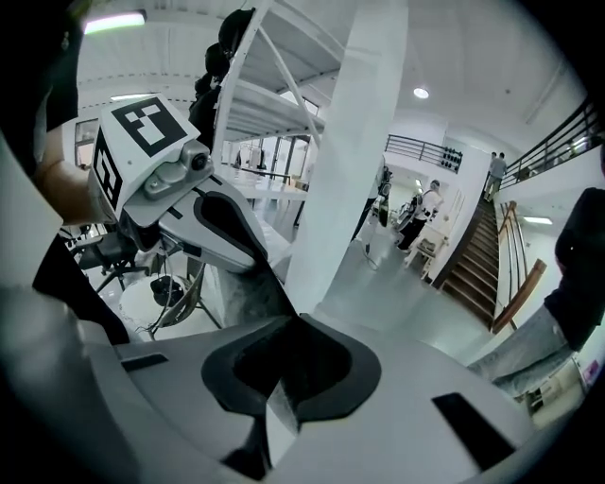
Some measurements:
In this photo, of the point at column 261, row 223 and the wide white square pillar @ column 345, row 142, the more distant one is the point at column 261, row 223.
